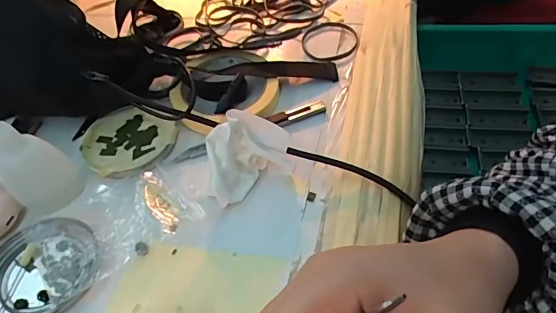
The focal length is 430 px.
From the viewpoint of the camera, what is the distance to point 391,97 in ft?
1.268

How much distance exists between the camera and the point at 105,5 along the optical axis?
1.893 feet

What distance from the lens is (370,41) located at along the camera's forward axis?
1.457ft

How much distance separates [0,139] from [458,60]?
0.657 metres

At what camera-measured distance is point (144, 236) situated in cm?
32.3

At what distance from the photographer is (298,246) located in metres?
0.310

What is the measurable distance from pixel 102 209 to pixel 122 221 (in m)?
0.024

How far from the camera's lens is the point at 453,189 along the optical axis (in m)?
0.224

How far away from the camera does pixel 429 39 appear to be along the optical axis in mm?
711

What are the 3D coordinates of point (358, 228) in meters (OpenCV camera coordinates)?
(0.059, 0.053, 0.310)

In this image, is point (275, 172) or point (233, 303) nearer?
point (233, 303)

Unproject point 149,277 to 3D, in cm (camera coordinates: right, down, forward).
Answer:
(-8.9, 8.4, 30.8)

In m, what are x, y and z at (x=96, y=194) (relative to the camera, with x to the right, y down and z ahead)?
(-0.143, 0.030, 0.357)

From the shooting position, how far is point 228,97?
0.388m

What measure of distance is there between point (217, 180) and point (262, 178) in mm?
38

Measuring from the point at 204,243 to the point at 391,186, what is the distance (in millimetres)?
145

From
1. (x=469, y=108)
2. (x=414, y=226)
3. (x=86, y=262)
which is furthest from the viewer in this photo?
(x=469, y=108)

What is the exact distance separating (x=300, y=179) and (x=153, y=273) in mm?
128

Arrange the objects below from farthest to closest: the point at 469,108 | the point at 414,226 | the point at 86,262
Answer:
the point at 469,108
the point at 86,262
the point at 414,226

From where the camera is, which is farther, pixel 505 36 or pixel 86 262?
pixel 505 36

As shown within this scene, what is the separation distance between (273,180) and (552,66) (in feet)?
1.993

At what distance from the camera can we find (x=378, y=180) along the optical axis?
0.322 m

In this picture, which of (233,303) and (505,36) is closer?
(233,303)
